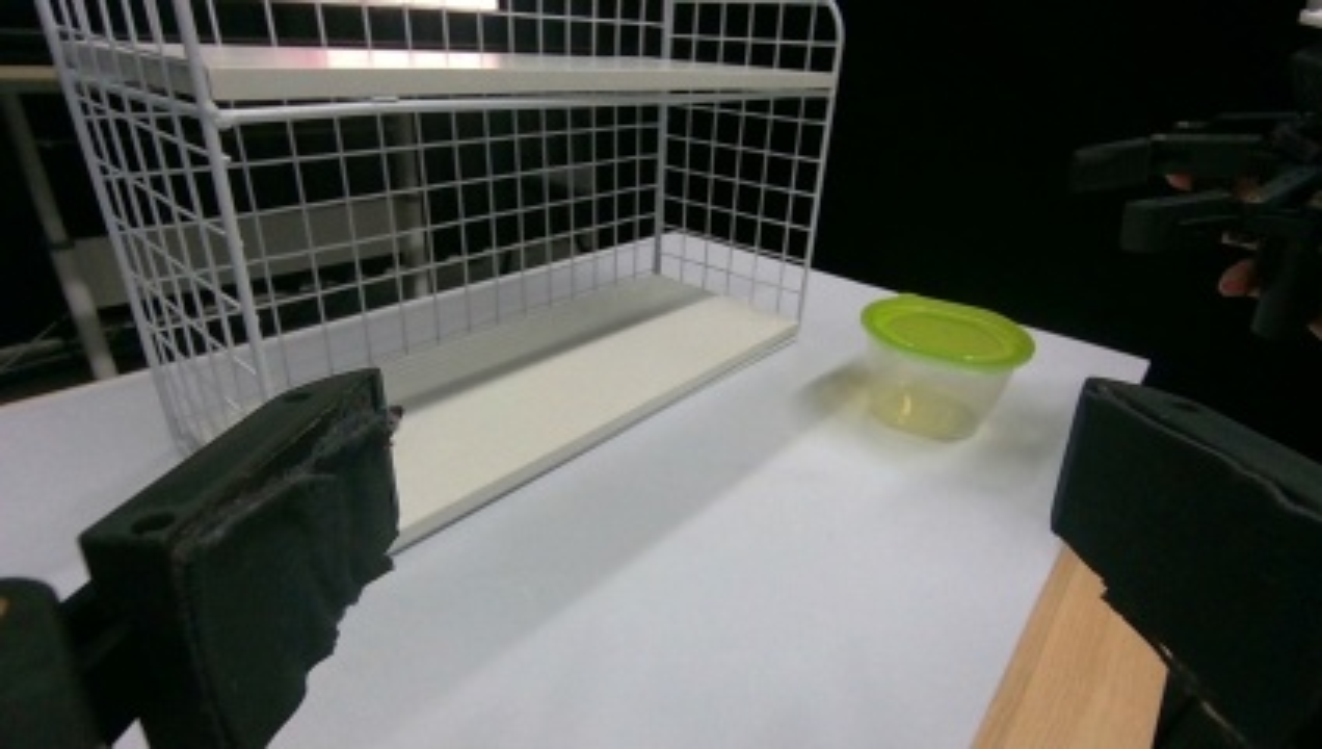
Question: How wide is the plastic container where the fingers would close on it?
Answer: roughly 3.2 inches

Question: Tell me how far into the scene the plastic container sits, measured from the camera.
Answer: roughly 15.2 inches

